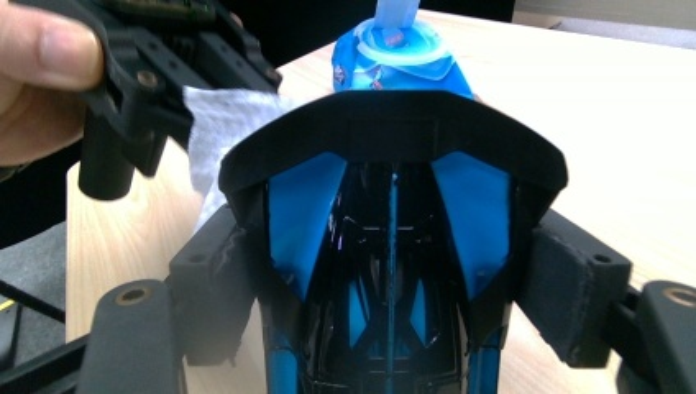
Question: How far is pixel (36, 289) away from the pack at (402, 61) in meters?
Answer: about 1.681 meters

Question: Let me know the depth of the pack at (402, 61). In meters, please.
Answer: about 0.293 meters

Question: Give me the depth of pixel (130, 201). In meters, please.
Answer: about 0.376 meters

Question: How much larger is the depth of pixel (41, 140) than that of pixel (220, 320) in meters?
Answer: about 0.100 meters

